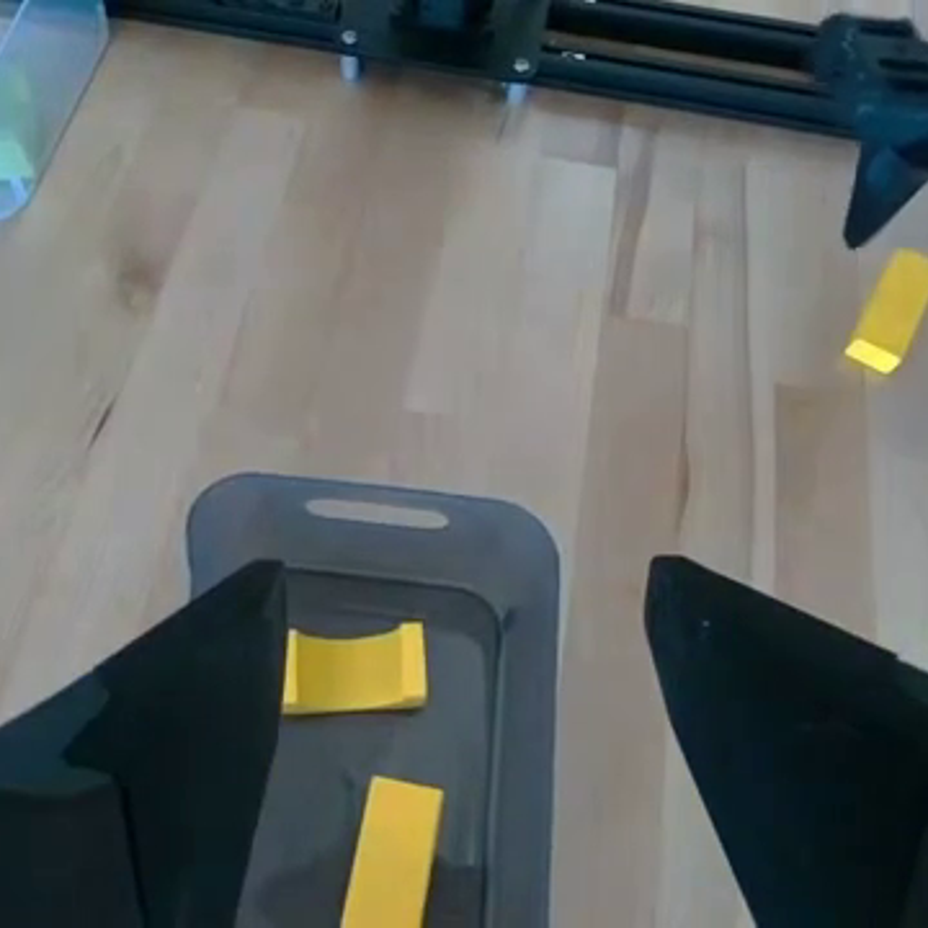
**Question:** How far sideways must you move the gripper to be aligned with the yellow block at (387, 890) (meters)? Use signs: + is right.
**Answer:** -0.017

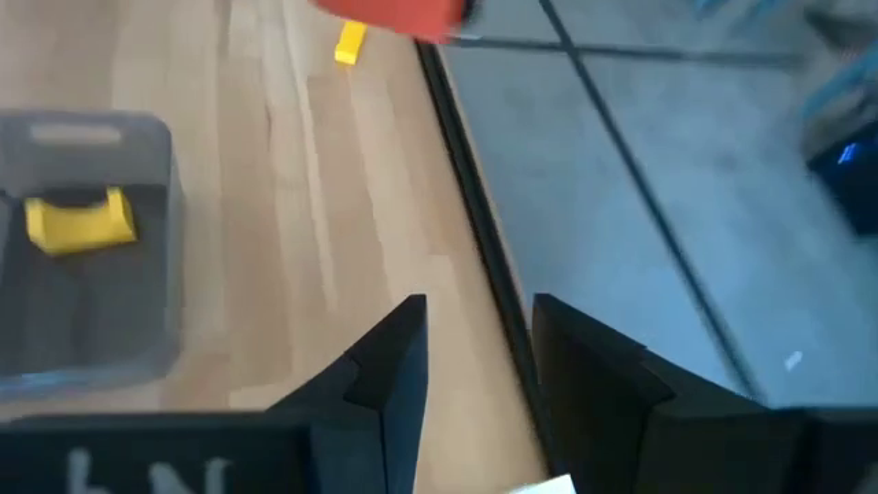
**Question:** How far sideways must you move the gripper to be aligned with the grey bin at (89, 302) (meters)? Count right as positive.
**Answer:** -0.288

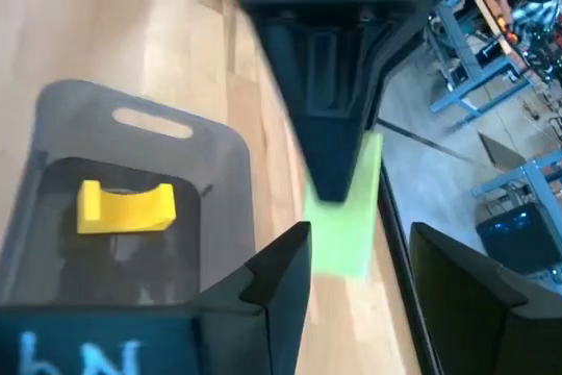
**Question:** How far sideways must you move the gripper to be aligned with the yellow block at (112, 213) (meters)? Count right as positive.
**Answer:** -0.175

